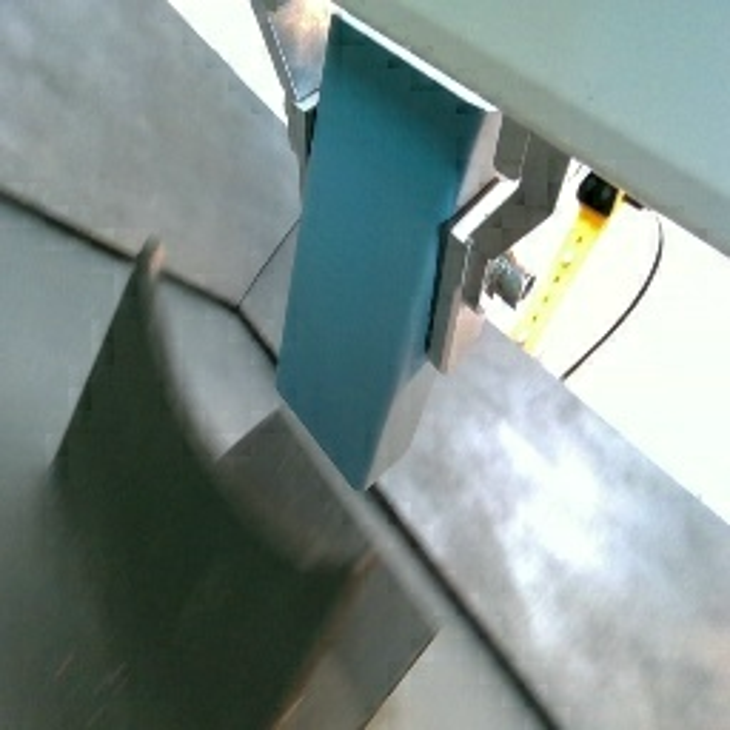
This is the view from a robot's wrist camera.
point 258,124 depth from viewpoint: 511 mm
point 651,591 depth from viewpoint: 305 mm
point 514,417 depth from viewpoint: 388 mm
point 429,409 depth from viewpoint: 390 mm
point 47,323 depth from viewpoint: 234 mm
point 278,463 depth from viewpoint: 229 mm
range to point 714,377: 485 mm
